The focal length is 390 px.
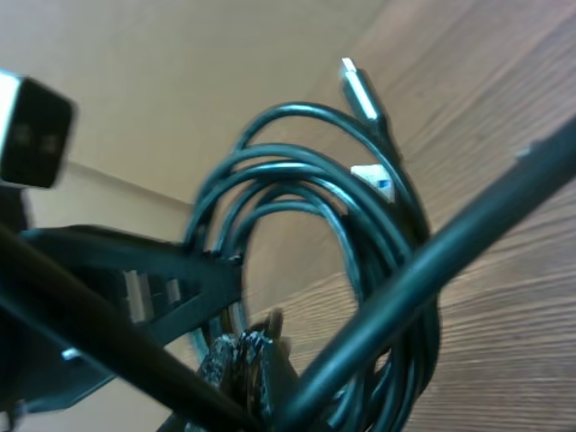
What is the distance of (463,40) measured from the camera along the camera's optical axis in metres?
0.39

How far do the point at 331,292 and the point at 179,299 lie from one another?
1.102ft

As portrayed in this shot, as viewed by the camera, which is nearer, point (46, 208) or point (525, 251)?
point (525, 251)

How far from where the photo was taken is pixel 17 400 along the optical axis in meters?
0.13

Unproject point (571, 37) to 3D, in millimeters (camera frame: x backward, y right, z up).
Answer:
(-295, 203, 128)

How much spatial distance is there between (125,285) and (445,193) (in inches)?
11.58

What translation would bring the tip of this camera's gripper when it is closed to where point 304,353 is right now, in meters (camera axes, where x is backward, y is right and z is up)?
(-0.383, 0.027, -0.133)

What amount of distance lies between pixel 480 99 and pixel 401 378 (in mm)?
322

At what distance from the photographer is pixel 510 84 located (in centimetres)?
32.9

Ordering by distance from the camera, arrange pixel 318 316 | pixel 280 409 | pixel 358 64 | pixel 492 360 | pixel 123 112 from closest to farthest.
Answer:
pixel 280 409 < pixel 492 360 < pixel 318 316 < pixel 358 64 < pixel 123 112

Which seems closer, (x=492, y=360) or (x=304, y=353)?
(x=492, y=360)

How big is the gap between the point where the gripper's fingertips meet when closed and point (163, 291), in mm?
66

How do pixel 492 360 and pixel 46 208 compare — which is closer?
pixel 492 360

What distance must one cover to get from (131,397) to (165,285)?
889 millimetres

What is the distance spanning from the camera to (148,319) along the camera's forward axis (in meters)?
0.14

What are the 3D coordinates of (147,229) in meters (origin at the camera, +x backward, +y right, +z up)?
(-1.064, -0.396, -0.039)

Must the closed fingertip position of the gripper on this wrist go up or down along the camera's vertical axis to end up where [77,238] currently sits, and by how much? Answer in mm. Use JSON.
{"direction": "up", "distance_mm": 26}

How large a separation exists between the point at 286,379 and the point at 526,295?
0.830 feet

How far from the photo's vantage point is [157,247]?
5.70 inches

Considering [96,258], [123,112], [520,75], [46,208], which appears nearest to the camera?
[96,258]

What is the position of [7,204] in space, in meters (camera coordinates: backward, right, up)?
(-0.160, -0.123, 0.005)

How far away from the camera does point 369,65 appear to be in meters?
0.55

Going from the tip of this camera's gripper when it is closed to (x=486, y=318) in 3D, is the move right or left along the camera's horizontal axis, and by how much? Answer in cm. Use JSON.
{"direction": "right", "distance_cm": 14.8}

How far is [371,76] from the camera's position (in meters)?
0.53

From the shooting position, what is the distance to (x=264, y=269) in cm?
65.7

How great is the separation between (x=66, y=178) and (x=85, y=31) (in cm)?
48.3

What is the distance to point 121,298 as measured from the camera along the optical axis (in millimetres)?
145
